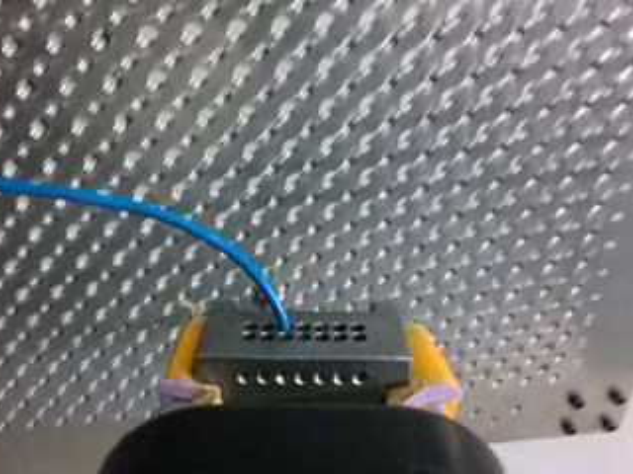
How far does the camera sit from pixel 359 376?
0.117 metres

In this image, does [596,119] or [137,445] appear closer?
[137,445]

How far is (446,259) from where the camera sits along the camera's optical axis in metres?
0.356

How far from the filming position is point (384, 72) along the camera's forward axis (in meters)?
0.290

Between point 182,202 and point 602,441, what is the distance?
1.259 feet

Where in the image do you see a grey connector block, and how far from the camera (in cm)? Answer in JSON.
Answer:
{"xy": [301, 342], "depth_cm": 12.0}

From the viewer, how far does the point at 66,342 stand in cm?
36.4

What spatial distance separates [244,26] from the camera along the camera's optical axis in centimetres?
27.2

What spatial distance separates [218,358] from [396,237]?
0.239m

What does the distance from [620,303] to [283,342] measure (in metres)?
0.335

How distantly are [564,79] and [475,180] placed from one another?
65mm

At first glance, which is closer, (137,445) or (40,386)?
(137,445)

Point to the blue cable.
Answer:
[74, 196]

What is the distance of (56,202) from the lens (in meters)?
0.311

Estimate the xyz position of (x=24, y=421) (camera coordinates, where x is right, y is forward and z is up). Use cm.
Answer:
(-19.9, 39.9, -12.6)

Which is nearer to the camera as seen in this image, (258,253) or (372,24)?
(372,24)

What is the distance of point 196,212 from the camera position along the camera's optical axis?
1.059 ft

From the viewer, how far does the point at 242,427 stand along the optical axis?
0.080 meters

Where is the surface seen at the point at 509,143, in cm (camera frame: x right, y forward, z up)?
(10.1, 31.8, 4.9)
